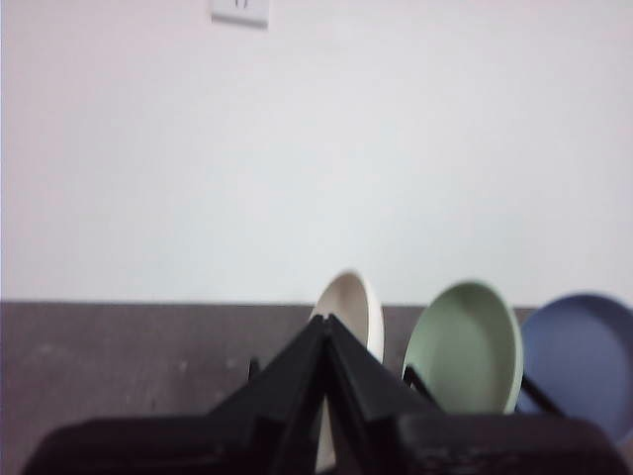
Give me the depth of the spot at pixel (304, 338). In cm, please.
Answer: 11.1 centimeters
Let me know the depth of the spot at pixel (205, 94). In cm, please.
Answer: 73.2 centimeters
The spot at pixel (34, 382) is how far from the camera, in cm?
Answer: 54.4 centimeters
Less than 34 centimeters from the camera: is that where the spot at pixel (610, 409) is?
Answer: No
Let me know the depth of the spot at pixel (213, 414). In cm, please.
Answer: 7.9 centimeters
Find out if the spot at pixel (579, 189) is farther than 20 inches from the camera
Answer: Yes
